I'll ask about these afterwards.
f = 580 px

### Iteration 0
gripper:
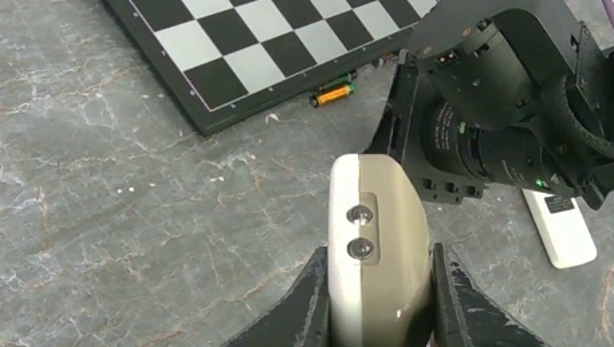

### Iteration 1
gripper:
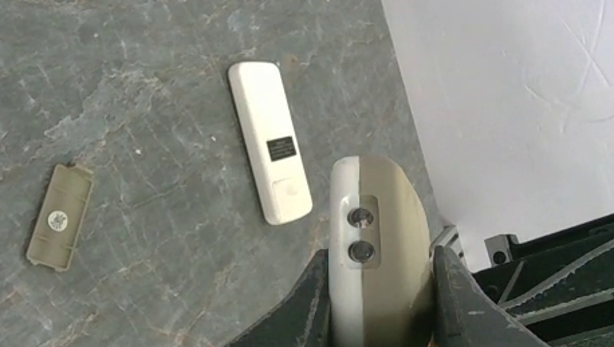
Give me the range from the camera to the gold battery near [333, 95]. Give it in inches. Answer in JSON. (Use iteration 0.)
{"result_in": 19.2}
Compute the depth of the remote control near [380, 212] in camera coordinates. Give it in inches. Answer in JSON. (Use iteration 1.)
{"result_in": 4.6}
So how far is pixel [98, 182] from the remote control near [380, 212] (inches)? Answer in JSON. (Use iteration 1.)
{"result_in": 11.1}
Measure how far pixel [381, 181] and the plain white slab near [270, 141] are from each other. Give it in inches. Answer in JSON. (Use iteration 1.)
{"result_in": 14.2}
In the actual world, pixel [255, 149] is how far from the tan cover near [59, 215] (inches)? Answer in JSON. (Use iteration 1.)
{"result_in": 6.6}
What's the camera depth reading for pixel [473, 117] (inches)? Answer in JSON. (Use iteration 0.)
{"result_in": 10.9}
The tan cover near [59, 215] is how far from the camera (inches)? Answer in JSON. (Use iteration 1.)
{"result_in": 13.3}
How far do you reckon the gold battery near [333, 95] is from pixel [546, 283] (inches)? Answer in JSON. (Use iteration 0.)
{"result_in": 10.1}
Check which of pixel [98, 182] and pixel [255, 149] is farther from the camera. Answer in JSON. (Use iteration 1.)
{"result": "pixel [255, 149]"}
